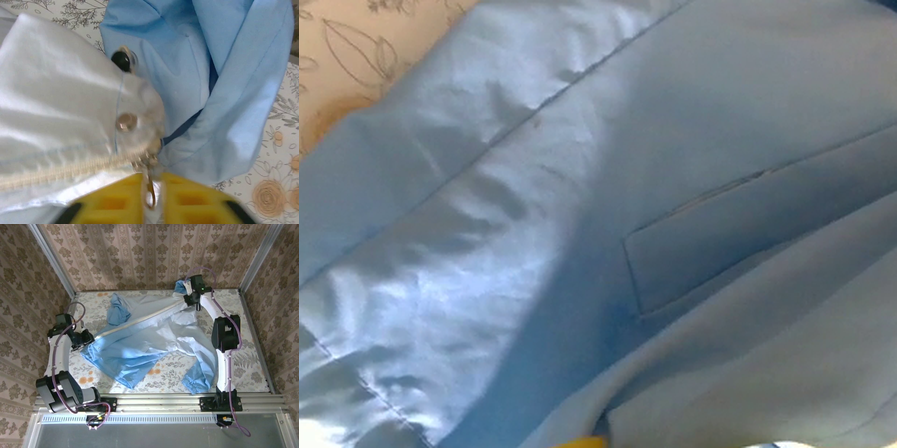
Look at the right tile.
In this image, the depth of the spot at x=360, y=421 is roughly 0.177 meters.
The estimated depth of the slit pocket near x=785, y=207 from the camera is 0.221 meters.
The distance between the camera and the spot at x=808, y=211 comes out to 0.224 meters.
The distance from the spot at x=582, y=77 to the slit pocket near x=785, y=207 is 0.094 meters.
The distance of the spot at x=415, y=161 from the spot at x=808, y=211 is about 0.148 meters.
